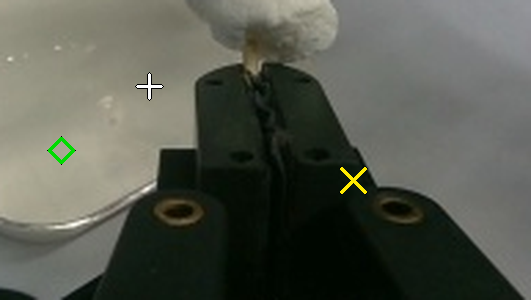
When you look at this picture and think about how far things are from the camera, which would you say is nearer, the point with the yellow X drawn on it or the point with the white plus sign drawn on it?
the point with the yellow X drawn on it

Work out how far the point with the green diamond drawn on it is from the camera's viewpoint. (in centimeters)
20.1 centimetres

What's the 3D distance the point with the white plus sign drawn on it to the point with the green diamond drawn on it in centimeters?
4.7 centimetres

